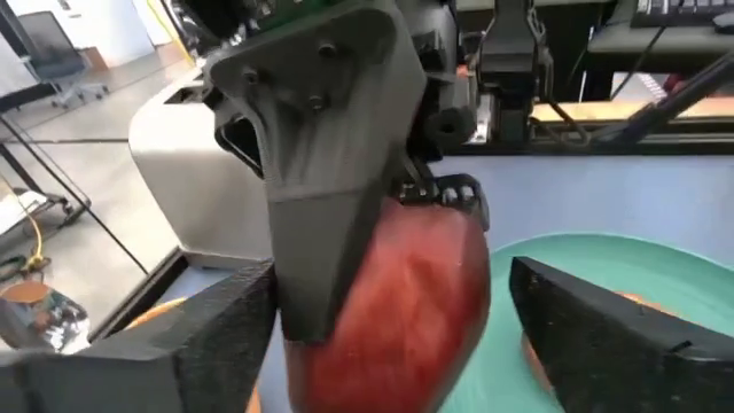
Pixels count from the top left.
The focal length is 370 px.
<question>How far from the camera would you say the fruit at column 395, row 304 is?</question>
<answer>9.1 cm</answer>
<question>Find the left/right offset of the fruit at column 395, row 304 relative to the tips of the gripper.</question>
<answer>0.4 cm left</answer>
